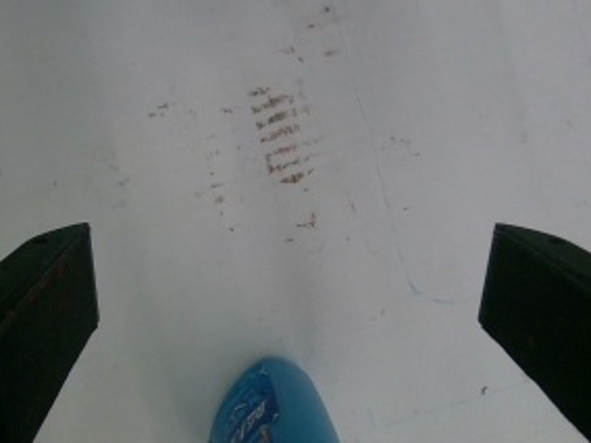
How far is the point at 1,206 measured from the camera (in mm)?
292

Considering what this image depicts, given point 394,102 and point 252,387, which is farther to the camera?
point 394,102

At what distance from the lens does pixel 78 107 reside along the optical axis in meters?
0.300

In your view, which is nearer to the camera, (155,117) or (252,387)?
(252,387)

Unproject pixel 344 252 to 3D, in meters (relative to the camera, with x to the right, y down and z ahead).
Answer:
(0.034, 0.022, 0.331)

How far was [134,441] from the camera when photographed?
0.306m

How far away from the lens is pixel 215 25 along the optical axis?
0.316 metres

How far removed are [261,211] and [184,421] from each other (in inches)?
6.21

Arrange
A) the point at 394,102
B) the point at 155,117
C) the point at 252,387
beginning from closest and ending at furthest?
the point at 252,387
the point at 155,117
the point at 394,102

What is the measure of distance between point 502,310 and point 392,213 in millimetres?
242

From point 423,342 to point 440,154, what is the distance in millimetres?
137

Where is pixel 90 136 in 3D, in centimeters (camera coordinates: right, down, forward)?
(-14.3, -6.0, 30.2)

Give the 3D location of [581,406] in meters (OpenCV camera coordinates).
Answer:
(0.046, 0.030, 0.079)

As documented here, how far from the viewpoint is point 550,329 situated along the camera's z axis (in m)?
0.085

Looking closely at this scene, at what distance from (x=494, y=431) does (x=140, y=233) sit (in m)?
0.294

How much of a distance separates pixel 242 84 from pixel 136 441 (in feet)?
0.864

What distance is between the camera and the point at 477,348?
34.7 centimetres

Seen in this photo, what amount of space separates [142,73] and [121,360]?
0.202m

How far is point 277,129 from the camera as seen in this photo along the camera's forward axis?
323 millimetres

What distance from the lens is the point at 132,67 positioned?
306mm

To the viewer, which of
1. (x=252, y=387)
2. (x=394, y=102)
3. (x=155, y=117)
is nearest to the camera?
(x=252, y=387)

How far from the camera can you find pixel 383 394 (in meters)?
0.335

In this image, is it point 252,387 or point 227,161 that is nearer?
point 252,387
